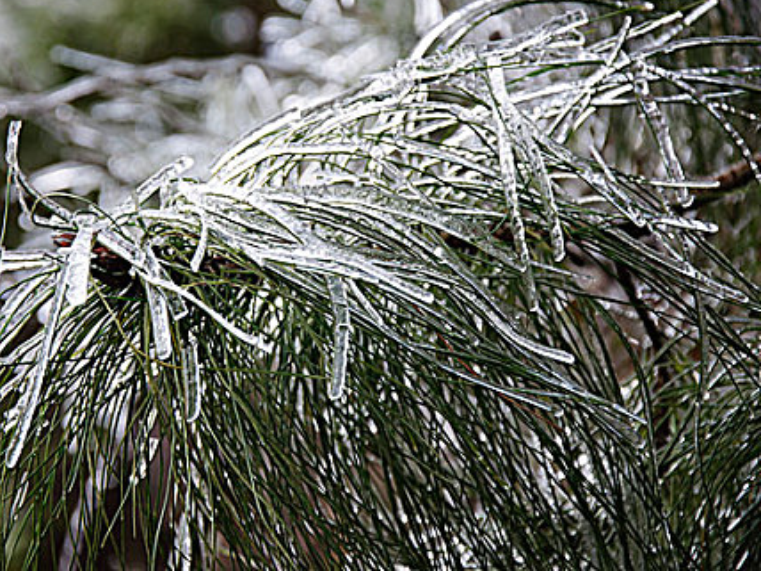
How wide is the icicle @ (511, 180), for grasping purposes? Close to 0.6 centimeters.
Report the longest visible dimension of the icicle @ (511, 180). I make the icicle @ (511, 180) about 9.9 centimeters.
